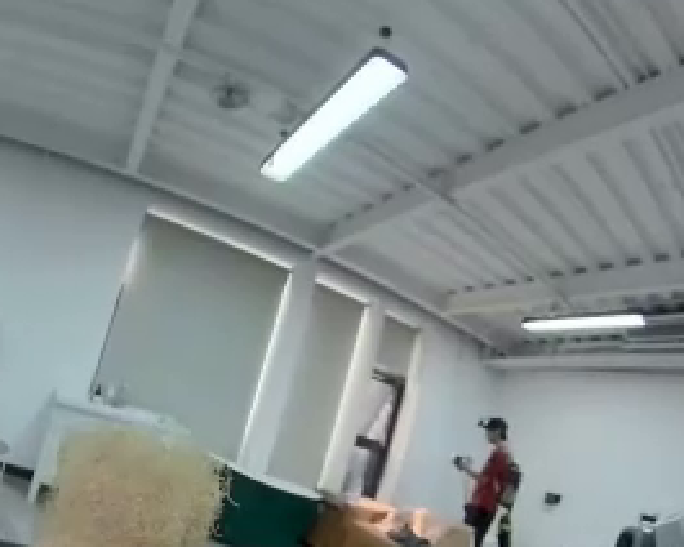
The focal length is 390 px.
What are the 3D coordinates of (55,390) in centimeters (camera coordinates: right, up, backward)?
(-212.9, -85.1, -232.9)

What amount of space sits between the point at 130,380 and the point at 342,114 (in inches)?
98.80

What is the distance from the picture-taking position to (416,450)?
447.7 centimetres

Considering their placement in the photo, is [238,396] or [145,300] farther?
[238,396]

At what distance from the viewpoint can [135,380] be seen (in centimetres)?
284.5

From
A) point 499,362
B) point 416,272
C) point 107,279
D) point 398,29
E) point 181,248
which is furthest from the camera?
point 499,362

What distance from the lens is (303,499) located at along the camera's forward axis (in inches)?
114.01

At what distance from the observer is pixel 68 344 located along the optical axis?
249.8cm

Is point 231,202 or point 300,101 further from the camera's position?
point 231,202

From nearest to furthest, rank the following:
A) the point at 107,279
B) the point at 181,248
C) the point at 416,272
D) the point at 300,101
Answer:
the point at 300,101
the point at 107,279
the point at 181,248
the point at 416,272

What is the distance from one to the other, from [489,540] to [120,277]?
468.9 cm

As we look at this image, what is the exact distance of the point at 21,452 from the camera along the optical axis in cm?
201.4

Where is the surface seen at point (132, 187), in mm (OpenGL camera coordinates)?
(-1751, 845, -3159)

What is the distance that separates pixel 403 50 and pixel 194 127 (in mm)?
1514

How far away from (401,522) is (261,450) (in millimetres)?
1369

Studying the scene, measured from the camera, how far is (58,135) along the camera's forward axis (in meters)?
2.64

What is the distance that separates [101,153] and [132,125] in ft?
1.37

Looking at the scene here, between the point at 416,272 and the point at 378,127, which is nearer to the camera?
the point at 378,127

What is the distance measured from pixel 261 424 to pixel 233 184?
86.38 inches

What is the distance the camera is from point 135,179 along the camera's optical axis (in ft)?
10.49

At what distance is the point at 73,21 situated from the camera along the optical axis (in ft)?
5.91

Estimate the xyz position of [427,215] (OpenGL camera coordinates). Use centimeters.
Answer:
(68.9, 46.8, -344.6)

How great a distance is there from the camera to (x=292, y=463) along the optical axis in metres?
3.62
